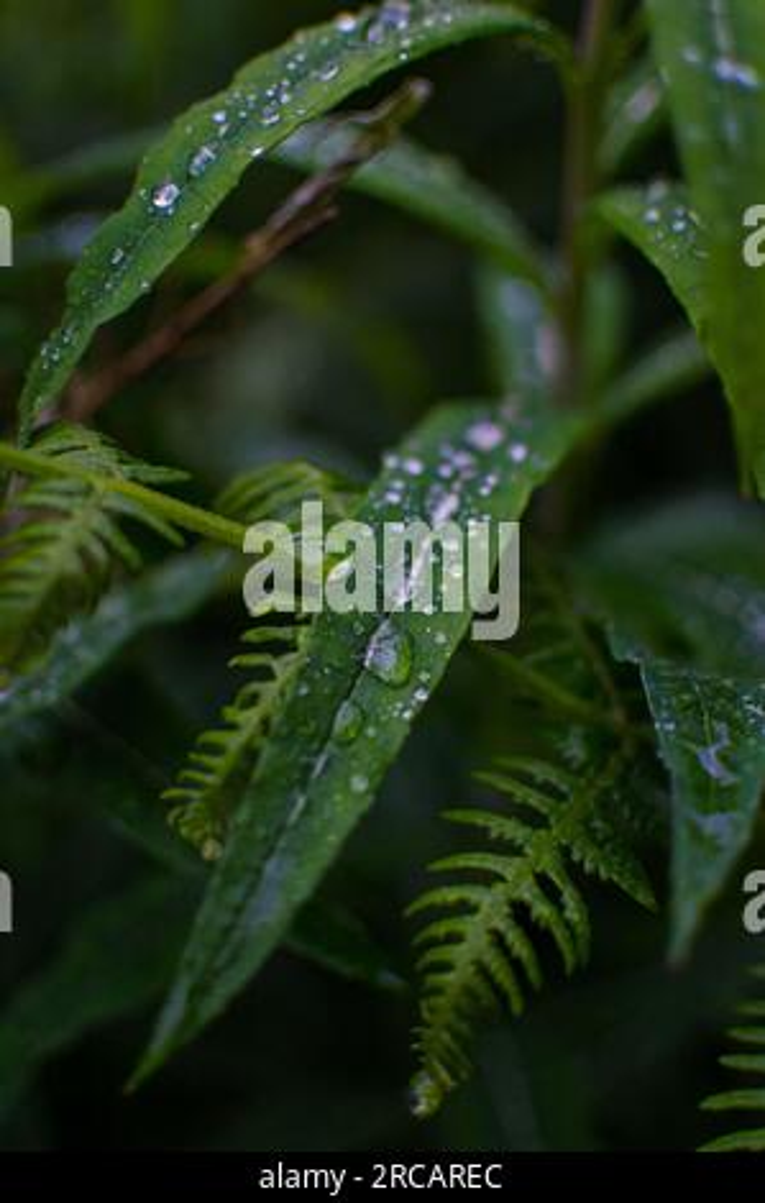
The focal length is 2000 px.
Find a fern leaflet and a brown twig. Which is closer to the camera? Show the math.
Fern leaflet: at (262, 664), depth: about 27.8 cm
Brown twig: at (254, 252), depth: about 34.0 cm
Compare the depths: 27.8 < 34.0
Answer: fern leaflet
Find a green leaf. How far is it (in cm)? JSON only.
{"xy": [349, 712], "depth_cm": 25.8}
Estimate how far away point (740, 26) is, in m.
0.250
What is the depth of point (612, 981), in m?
0.397
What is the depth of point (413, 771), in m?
0.420
